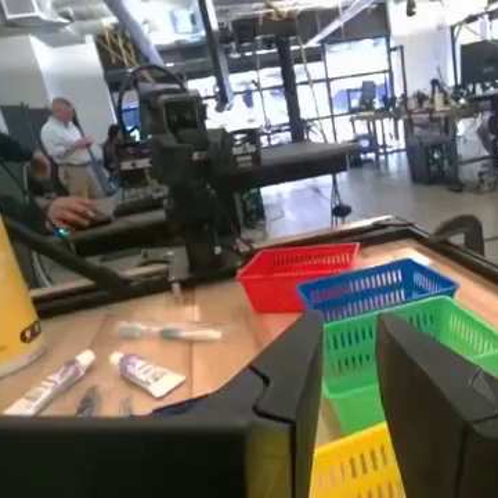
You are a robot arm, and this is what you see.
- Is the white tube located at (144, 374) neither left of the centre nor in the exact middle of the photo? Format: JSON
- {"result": "no"}
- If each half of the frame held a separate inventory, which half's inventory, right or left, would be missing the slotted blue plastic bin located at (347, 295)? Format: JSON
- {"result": "left"}
